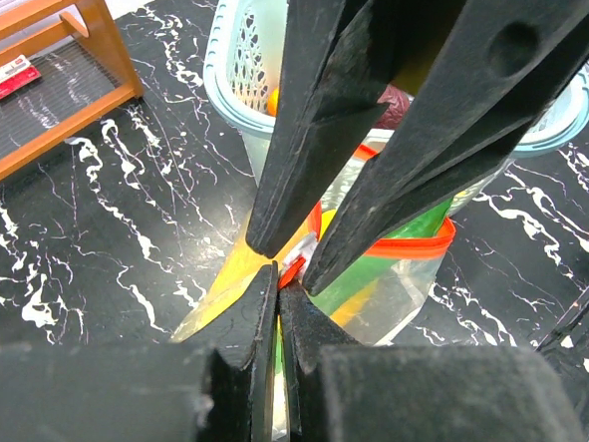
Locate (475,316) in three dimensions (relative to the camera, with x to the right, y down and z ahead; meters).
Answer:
(0.183, 0.097, 0.397)

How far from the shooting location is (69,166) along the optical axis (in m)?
0.467

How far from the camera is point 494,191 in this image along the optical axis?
0.464 metres

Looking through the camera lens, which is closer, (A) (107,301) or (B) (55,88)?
(A) (107,301)

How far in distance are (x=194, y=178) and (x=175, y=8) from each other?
12.55 inches

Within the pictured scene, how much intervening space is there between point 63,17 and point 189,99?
0.719 ft

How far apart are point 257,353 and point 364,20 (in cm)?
8.0

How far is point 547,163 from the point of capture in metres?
0.483

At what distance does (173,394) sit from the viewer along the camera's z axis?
0.099 ft

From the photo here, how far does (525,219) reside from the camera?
0.448 m

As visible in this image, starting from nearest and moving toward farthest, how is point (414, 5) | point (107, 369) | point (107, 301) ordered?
1. point (107, 369)
2. point (414, 5)
3. point (107, 301)

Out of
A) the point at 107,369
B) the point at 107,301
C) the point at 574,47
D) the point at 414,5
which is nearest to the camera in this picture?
the point at 107,369

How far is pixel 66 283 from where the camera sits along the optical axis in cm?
40.1

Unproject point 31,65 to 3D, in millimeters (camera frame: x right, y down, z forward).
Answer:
(-357, -211, 515)

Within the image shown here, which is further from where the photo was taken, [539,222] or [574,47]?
[539,222]

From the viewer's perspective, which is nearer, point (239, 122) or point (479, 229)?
point (239, 122)

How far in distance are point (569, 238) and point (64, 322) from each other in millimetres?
547

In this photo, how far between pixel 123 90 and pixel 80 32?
0.116m

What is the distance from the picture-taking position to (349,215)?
0.100 m

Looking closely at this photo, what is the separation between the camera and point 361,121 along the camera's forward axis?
0.123 metres

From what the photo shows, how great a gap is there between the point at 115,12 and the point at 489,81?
67.1 cm

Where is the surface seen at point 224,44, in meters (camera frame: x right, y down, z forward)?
(-0.057, -0.144, 0.316)

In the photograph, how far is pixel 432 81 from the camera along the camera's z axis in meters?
0.081
